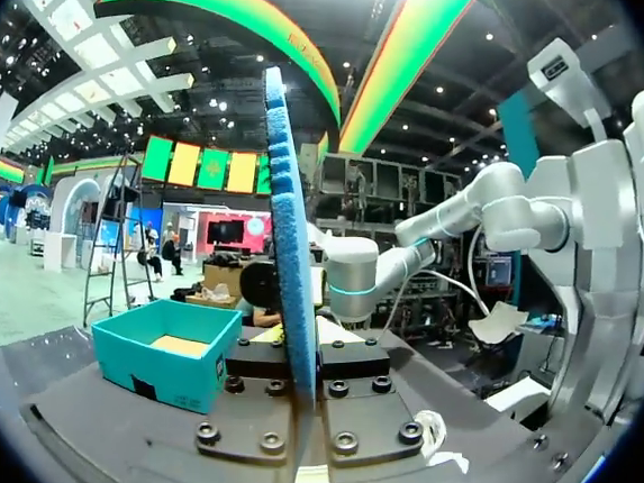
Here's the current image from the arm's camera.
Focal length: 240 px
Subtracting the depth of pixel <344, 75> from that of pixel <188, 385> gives -4.3 m.
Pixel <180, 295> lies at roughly 2.7 m from the camera.
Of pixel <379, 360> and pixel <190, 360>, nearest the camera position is pixel <379, 360>.
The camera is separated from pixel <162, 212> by 5.9 m.
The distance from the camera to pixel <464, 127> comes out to 5.2 m.
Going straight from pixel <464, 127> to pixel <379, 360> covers 7.3 m.
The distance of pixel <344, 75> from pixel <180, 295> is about 5.6 m.
